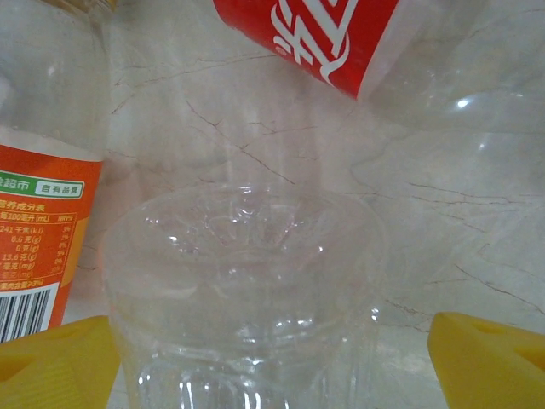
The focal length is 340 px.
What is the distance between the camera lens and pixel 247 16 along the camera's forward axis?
0.08m

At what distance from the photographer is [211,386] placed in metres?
0.14

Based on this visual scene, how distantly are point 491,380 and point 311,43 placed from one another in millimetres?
83

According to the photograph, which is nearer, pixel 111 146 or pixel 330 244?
pixel 330 244

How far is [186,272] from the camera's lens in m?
0.14

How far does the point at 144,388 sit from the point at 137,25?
0.526 ft

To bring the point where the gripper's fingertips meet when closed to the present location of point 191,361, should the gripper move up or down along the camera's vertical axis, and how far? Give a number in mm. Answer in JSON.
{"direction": "down", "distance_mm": 33}

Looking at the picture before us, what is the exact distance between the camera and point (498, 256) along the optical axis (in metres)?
0.11

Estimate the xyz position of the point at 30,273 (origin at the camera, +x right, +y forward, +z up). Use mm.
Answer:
(-82, 114, -23)

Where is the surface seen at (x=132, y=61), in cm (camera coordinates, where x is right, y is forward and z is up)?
(-5.7, 14.0, 6.1)

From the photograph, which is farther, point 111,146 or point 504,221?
point 111,146

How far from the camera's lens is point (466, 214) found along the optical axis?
0.11 meters

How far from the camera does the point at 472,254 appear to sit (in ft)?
0.37

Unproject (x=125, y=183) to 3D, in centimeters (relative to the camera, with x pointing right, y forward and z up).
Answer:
(-6.2, 14.6, 1.0)

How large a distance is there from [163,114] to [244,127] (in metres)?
0.04

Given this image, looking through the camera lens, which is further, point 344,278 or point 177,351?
point 177,351

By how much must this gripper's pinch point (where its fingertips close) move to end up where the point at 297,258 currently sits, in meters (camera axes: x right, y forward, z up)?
(0.010, 0.035, 0.015)

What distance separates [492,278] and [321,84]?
8.9cm

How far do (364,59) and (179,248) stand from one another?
10.3cm

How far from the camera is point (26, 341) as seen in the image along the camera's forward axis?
0.07 m

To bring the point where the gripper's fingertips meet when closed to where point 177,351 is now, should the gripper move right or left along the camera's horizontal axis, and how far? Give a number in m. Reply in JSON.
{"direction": "left", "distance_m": 0.041}

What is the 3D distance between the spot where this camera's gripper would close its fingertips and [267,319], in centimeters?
4.1

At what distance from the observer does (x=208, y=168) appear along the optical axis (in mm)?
135

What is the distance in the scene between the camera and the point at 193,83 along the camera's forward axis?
134 millimetres
